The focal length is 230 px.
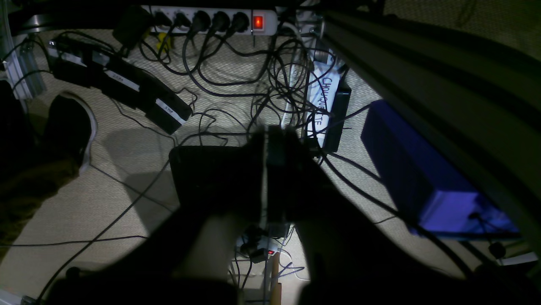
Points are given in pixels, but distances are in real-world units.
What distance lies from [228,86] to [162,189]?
45.0cm

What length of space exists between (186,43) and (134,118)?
0.272m

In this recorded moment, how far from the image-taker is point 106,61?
1.792ft

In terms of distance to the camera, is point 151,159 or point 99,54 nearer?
point 99,54

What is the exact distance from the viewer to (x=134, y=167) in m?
0.769

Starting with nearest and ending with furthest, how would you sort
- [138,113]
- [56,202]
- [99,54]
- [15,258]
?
[99,54], [138,113], [56,202], [15,258]

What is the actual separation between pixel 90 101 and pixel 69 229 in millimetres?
637

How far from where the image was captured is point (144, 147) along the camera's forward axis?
724 millimetres

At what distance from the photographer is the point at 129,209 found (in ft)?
2.840

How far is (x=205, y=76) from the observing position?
0.607 m

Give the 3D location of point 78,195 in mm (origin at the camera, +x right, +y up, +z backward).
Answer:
(-720, -150, -836)

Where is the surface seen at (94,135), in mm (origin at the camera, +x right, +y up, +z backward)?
(-561, 59, -712)

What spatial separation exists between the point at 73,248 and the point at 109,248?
166 mm

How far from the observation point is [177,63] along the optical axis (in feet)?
1.935

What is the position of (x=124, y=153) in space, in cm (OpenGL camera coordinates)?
(-49.0, 0.2, -74.3)

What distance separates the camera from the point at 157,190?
810 millimetres

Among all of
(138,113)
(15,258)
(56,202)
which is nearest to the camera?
(138,113)

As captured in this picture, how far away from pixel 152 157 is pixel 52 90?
314 mm

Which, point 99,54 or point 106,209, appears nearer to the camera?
point 99,54

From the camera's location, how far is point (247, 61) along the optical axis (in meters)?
0.576

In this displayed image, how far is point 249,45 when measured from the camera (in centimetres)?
55.6

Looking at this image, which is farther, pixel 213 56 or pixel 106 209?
pixel 106 209

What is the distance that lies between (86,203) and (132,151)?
33.9cm
